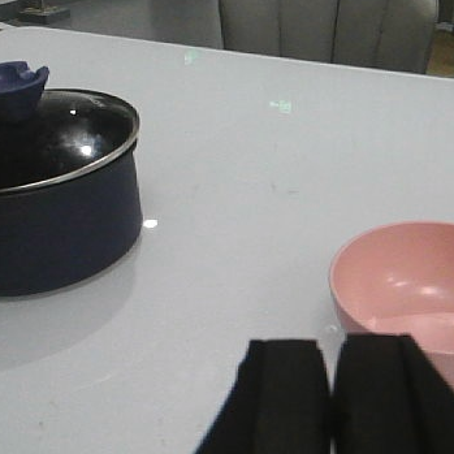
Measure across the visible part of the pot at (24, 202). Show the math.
Actual span ≈ 17.2 cm
Edges: (22, 63), (22, 294)
Span in pixels = 294 - 63 = 231 px
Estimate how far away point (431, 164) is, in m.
0.663
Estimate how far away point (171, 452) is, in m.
0.347
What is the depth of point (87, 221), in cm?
45.4
